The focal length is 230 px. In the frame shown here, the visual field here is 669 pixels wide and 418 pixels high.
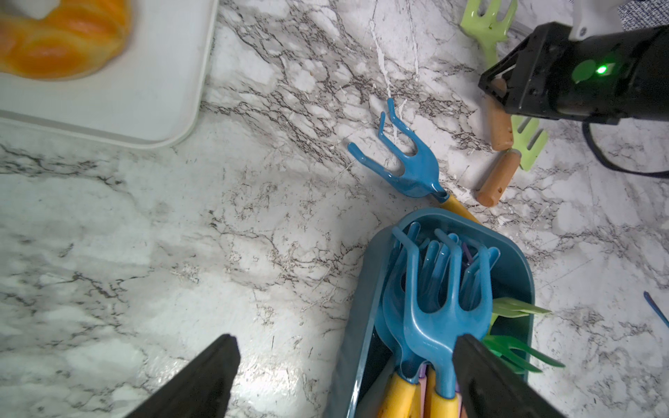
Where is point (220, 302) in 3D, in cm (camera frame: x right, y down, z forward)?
(-9.7, 6.8, 18.8)

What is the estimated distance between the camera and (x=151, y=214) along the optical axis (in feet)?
0.583

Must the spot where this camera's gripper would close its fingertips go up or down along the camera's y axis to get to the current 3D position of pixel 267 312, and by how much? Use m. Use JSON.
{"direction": "down", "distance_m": 0.028}

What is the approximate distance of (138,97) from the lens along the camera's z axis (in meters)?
0.179

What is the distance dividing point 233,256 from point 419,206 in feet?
0.634

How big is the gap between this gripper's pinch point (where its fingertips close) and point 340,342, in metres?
0.137

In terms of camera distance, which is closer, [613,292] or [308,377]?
[308,377]

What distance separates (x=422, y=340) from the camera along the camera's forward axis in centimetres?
15.2

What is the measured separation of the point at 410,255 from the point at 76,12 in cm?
26.1

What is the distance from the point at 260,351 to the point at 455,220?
0.191 m

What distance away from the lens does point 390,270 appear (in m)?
0.187

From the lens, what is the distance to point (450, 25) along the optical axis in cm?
29.9

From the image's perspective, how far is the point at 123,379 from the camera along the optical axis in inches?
6.45

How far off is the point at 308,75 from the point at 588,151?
0.459 metres

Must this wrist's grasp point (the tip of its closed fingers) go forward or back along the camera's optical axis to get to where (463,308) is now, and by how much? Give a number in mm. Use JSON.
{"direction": "forward", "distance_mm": 76}

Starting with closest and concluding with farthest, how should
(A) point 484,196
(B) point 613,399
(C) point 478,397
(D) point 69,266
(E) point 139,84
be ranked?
(C) point 478,397 < (D) point 69,266 < (E) point 139,84 < (A) point 484,196 < (B) point 613,399

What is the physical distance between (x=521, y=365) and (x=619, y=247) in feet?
1.238

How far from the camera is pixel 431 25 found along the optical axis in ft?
0.950

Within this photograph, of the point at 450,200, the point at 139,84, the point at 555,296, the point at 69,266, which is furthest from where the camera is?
the point at 555,296

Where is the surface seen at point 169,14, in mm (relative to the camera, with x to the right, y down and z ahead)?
(-142, -153, 192)

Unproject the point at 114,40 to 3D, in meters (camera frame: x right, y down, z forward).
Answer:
(-0.160, -0.114, 0.164)

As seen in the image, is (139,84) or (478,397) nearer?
(478,397)

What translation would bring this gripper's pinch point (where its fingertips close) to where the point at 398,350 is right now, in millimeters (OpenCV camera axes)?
(44, 49, 86)

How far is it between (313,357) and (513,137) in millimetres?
328

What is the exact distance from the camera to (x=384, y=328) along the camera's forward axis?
190 millimetres

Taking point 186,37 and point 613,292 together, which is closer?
point 186,37

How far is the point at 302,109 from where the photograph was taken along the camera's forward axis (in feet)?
0.739
